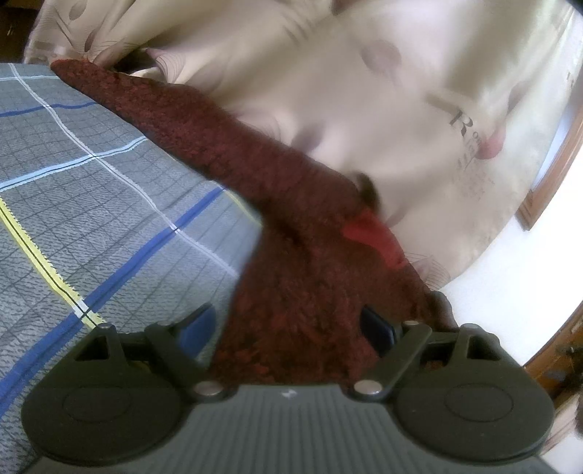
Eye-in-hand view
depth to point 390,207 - 511 mm
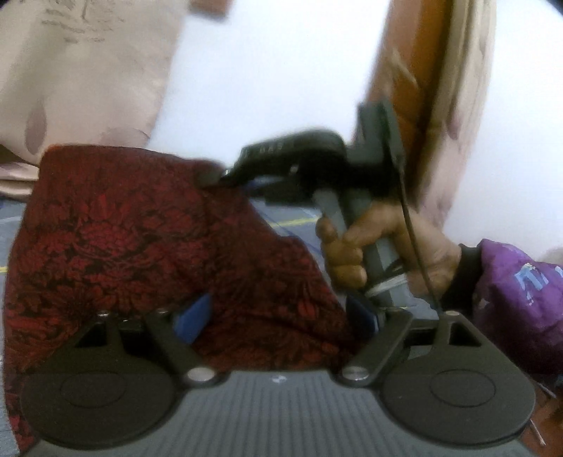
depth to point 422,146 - 931 mm
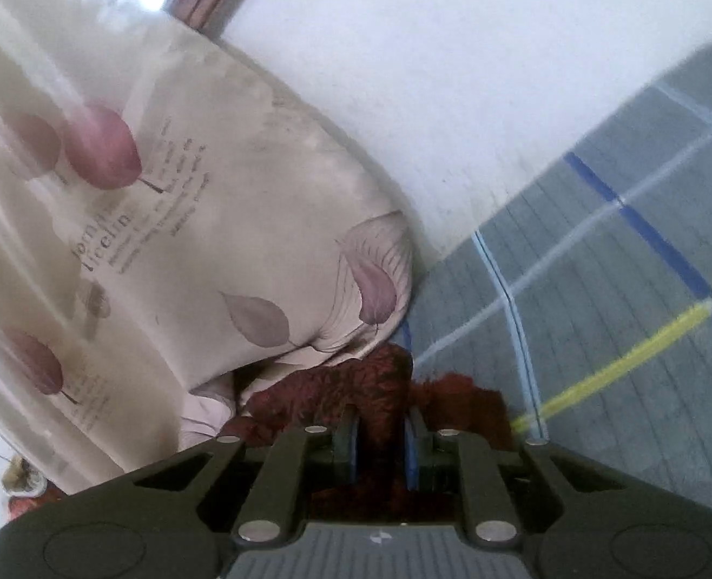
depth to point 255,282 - 440 mm
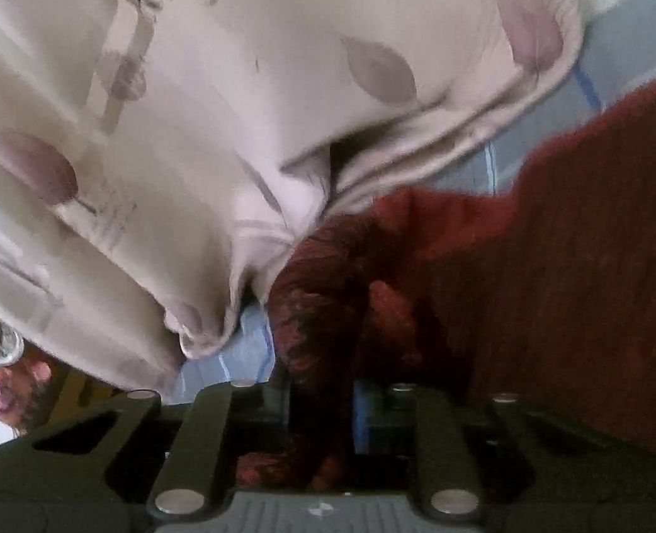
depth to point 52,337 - 1138 mm
